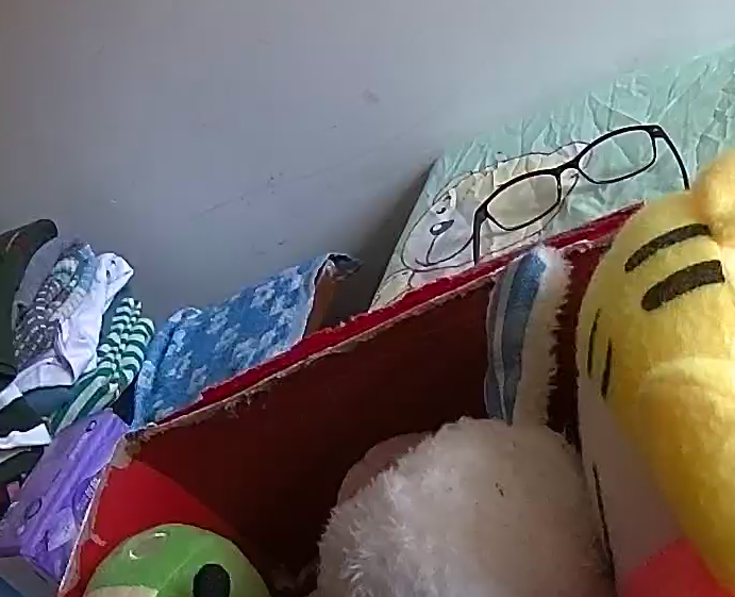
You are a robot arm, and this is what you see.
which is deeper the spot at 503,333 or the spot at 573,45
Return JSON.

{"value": "spot at 573,45"}

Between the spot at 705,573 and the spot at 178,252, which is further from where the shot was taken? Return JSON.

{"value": "spot at 178,252"}

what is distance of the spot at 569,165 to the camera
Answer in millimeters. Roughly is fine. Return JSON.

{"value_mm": 532}

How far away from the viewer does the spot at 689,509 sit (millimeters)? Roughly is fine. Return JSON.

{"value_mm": 118}

